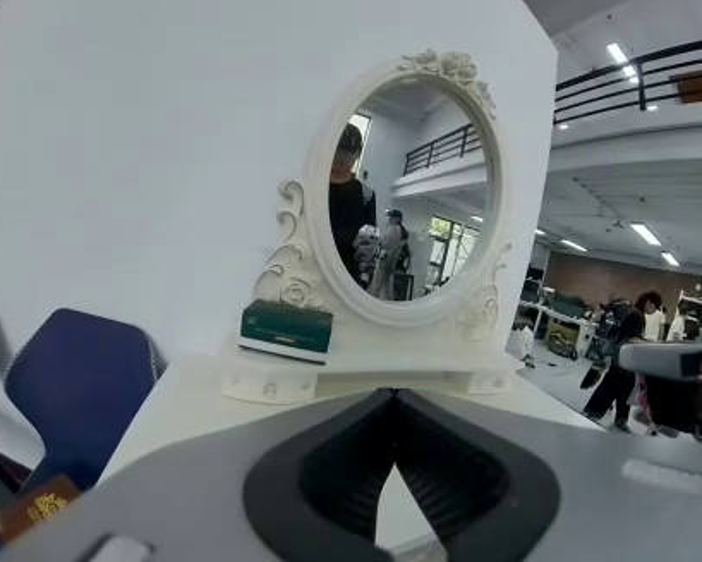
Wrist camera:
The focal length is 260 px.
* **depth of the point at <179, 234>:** 48.3 cm.
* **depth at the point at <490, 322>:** 69.1 cm.
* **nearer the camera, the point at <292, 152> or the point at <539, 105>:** The point at <292, 152>.
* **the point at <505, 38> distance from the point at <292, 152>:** 75.8 cm.
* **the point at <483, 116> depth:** 55.1 cm.
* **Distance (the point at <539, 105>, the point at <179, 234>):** 108.7 cm.
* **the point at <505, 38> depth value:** 52.1 cm.
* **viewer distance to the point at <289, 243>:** 52.4 cm.
